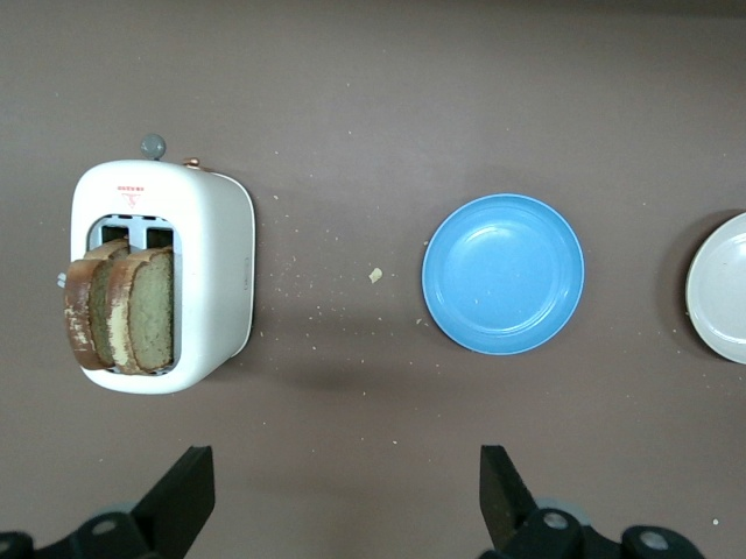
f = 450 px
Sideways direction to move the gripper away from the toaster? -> right
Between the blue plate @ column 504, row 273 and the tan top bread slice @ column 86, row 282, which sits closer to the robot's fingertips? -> the tan top bread slice
